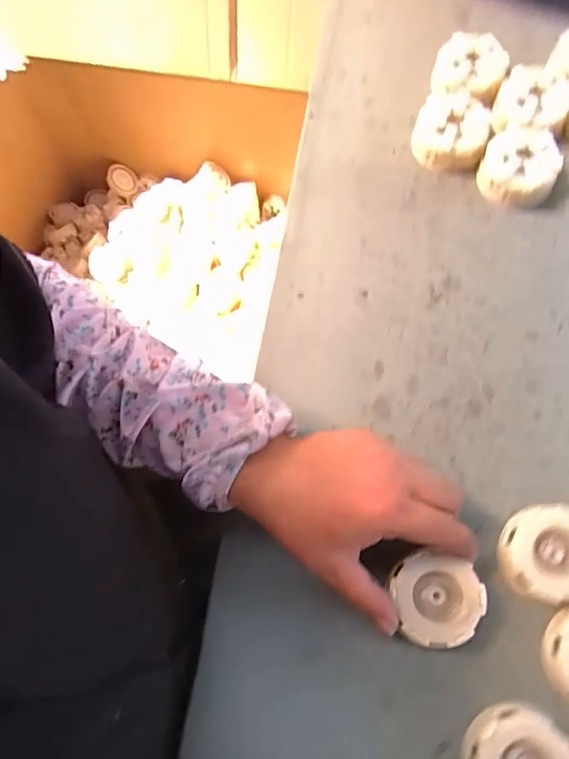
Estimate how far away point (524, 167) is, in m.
0.41
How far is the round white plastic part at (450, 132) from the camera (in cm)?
42.8
